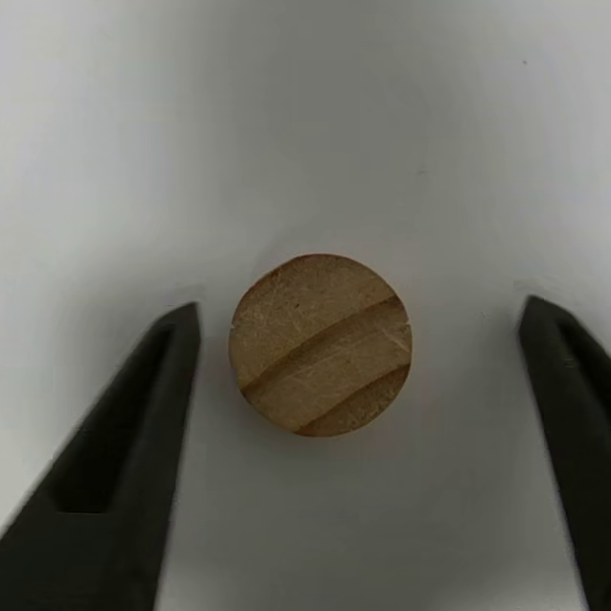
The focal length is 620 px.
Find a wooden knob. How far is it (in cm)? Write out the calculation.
Pixel: (321, 338)
Edges: (257, 409), (385, 281)
Apparent size = √((385 − 257)² + (409 − 281)²) = 181 px
Real size ≈ 3.4 cm
Depth = focal length × real size / apparent size = 620 × 3.4 / 181 = 11.6 cm
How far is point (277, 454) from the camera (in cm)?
13.4
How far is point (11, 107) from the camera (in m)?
0.144
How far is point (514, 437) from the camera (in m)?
0.132
